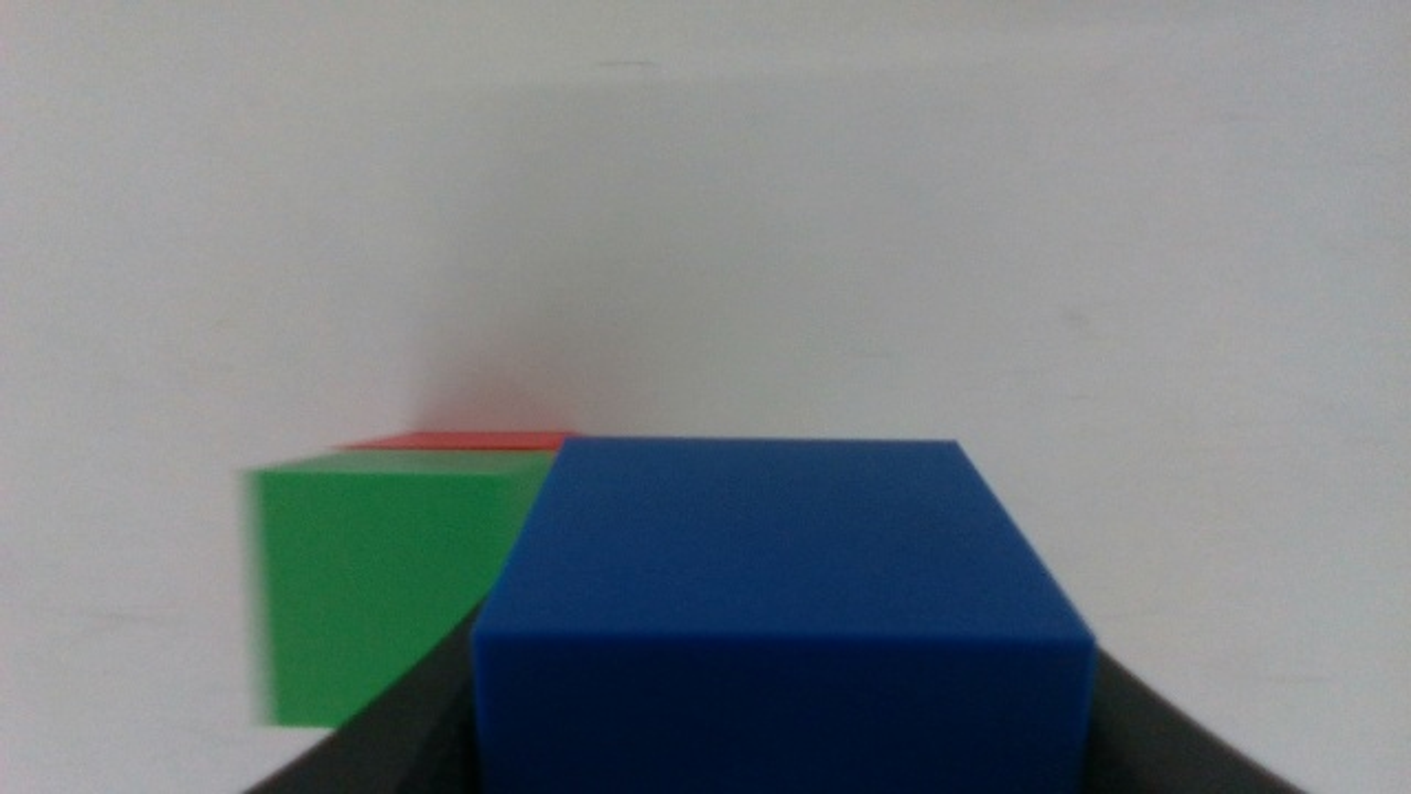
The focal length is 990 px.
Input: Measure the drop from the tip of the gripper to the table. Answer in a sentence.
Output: The drop is 164 mm.
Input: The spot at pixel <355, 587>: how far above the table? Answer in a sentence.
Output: It's 101 mm up.
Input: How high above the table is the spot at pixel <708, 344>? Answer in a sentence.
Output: It's 0 mm up.
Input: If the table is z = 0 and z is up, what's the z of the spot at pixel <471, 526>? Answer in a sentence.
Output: It's 101 mm up.
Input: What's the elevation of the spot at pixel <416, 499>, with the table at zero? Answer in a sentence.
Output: Its height is 101 mm.
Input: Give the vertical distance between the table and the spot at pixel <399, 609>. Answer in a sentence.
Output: Its height is 101 mm.
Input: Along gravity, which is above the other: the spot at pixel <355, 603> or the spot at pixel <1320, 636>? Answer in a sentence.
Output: It's the spot at pixel <355, 603>.
